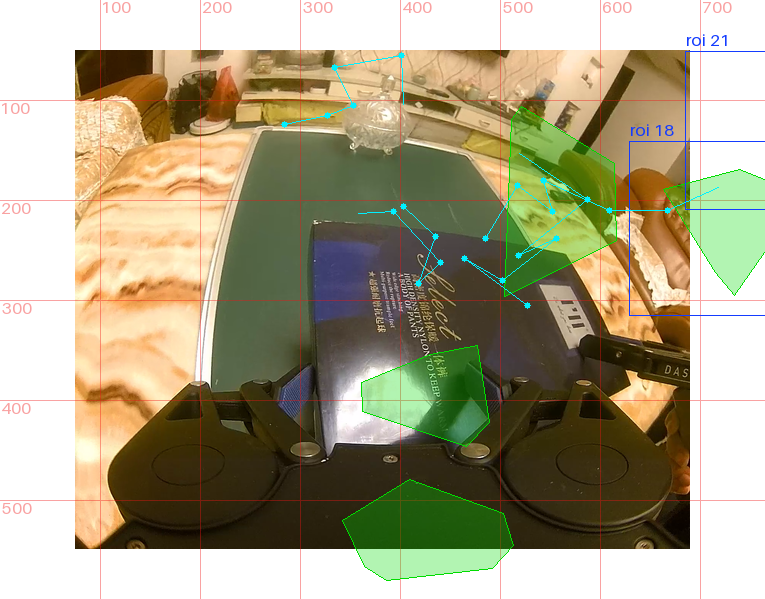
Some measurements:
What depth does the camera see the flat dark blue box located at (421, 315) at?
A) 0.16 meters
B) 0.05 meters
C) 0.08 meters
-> A) 0.16 meters
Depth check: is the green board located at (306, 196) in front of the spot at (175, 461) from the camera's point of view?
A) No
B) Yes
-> A) No
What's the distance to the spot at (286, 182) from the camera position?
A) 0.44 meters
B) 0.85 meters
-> A) 0.44 meters
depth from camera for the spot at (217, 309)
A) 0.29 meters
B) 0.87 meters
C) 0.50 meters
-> A) 0.29 meters
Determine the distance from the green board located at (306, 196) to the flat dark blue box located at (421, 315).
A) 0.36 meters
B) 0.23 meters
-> A) 0.36 meters
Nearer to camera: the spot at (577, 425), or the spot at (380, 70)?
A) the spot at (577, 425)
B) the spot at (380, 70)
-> A) the spot at (577, 425)
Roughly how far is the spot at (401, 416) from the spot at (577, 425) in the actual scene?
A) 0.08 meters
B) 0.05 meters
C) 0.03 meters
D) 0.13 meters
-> A) 0.08 meters
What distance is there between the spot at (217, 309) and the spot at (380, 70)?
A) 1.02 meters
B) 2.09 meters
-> B) 2.09 meters
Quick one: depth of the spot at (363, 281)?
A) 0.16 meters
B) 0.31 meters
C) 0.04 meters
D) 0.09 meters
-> A) 0.16 meters
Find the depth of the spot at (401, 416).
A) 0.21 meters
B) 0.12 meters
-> B) 0.12 meters
